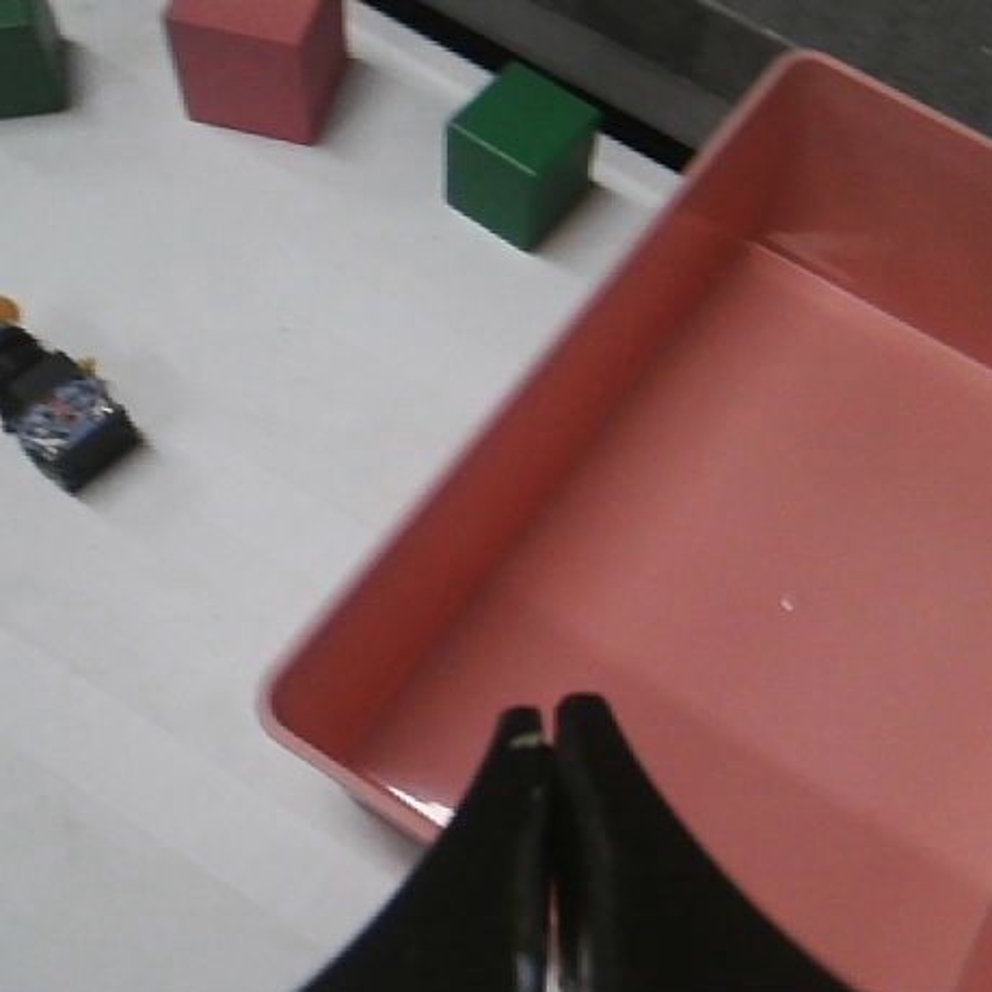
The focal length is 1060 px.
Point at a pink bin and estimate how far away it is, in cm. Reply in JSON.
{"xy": [863, 491], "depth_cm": 43.9}
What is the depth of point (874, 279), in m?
0.47
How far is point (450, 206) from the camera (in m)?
0.49
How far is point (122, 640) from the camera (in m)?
0.39
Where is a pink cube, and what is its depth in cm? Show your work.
Position in the image: (258, 63)
Edges: (178, 71), (340, 71)
Apparent size = 340 - 178 = 162 px
Physical size ≈ 7.2 cm
Depth = focal length × physical size / apparent size = 1060 × 7.2 / 162 = 47.1 cm
